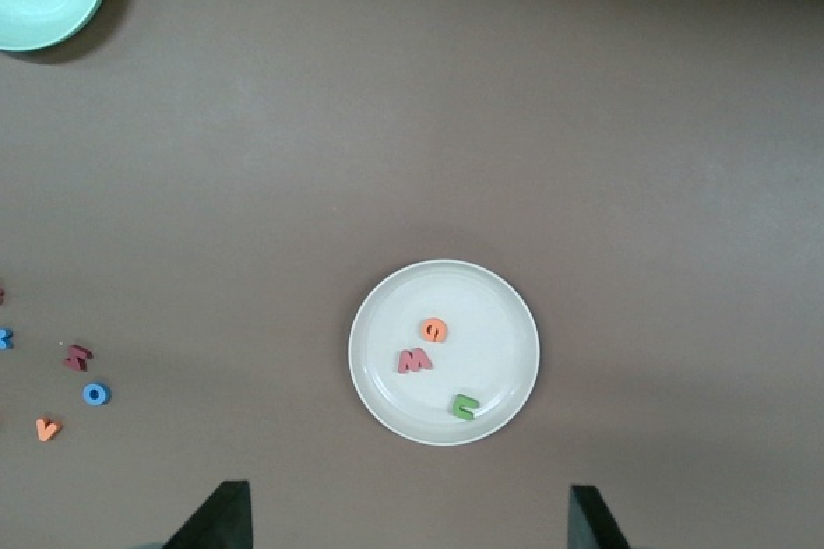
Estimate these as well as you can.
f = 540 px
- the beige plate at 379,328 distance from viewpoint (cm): 57.6
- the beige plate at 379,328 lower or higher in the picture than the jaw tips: higher
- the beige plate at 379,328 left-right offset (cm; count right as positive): -6.1
